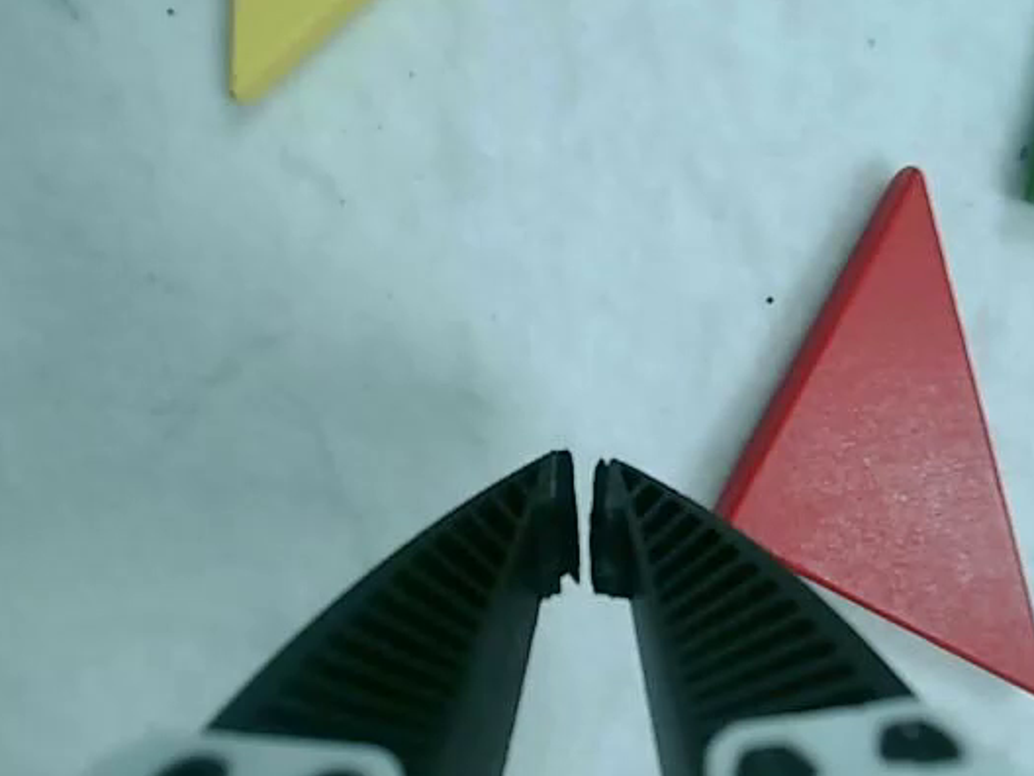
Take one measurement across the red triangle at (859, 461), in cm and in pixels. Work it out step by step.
True span ≈ 4.5 cm
Endpoints: (719, 497), (988, 429)
Apparent span = √((988 − 719)² + (497 − 429)²) = 277 px
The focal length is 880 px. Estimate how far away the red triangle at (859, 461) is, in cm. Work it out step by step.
Distance = focal length × true span ÷ apparent span = 880 × 4.5 ÷ 277 = 14.3 cm
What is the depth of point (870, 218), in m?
0.145
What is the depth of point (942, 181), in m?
0.145
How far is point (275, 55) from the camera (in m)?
0.131
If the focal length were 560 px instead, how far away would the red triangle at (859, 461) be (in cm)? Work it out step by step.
Distance = focal length × true span ÷ apparent span = 560 × 4.5 ÷ 277 = 9.1 cm
